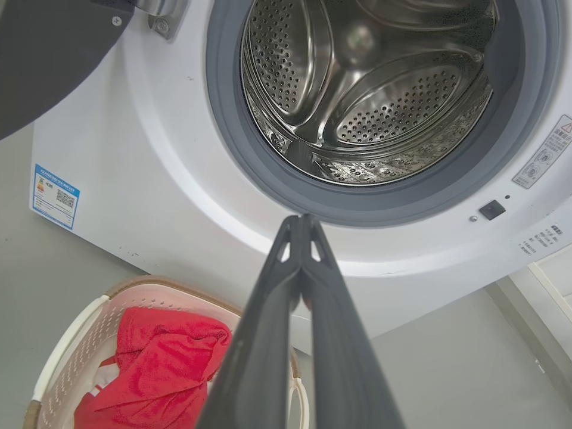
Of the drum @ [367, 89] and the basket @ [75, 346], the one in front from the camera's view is the basket.
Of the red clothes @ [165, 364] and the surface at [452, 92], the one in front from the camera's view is the red clothes @ [165, 364].
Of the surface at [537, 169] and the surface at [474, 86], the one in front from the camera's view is the surface at [537, 169].
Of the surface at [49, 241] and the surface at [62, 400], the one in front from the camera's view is the surface at [62, 400].
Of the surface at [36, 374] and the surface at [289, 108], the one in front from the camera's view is the surface at [36, 374].
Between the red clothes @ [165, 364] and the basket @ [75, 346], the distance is 10.3 centimeters.
